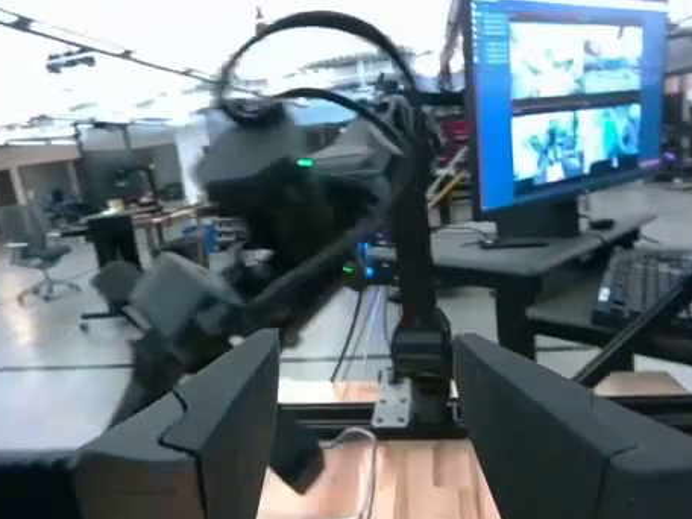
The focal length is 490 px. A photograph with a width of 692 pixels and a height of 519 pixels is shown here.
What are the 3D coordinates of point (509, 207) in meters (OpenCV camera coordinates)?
(0.321, -0.103, 0.988)

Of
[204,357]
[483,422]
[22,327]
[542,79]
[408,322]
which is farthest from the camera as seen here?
[22,327]

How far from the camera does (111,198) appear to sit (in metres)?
3.819

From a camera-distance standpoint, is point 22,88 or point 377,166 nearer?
point 377,166

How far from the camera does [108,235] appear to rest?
12.014ft

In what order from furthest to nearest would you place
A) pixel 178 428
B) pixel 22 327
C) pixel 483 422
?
pixel 22 327
pixel 483 422
pixel 178 428

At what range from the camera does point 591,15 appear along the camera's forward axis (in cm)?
106.0

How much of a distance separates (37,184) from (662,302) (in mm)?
5568

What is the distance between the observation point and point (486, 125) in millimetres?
927

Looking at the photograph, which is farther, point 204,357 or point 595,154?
point 595,154

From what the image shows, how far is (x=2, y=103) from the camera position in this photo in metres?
4.471

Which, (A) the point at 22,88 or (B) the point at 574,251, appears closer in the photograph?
(B) the point at 574,251

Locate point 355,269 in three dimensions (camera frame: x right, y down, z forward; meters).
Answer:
(0.006, 0.006, 0.304)

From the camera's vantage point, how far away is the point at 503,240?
3.815 ft

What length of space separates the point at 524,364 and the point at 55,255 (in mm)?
5520

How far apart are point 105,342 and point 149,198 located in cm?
119.7

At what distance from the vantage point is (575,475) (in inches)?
2.57

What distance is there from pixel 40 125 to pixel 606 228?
5076 mm

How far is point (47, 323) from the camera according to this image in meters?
4.047

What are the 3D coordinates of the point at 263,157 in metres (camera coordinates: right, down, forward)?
(-0.043, -0.053, 0.256)

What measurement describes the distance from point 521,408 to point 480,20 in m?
0.945

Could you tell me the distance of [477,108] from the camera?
2.987 ft

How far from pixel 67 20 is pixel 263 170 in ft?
15.586
